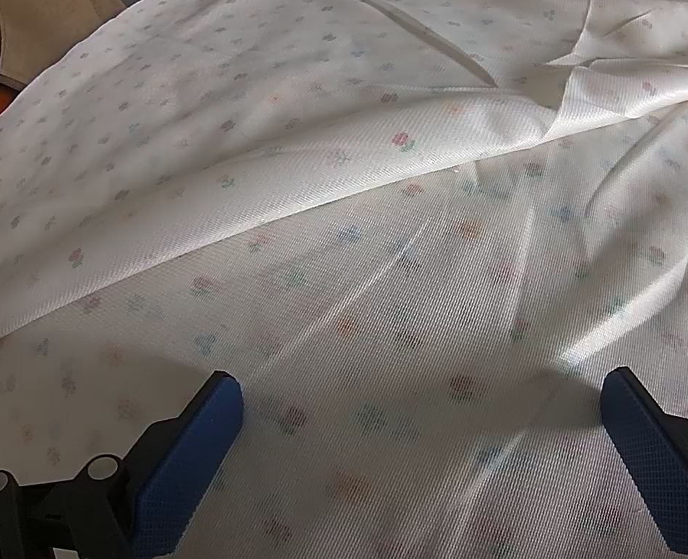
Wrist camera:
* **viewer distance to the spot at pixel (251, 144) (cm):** 18
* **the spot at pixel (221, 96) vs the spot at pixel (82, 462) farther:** spot at pixel (221, 96)
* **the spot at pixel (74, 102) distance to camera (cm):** 24
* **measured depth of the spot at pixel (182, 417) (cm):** 10
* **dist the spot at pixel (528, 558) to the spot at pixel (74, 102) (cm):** 33
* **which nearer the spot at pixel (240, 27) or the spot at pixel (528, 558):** spot at pixel (528, 558)
